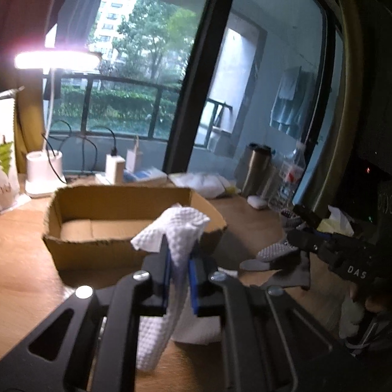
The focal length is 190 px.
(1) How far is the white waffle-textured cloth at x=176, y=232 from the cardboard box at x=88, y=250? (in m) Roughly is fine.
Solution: 0.14 m.
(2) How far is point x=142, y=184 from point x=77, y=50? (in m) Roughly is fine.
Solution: 0.34 m.
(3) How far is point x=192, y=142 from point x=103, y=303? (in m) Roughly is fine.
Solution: 0.60 m.
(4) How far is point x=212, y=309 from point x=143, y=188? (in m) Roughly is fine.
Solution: 0.28 m.
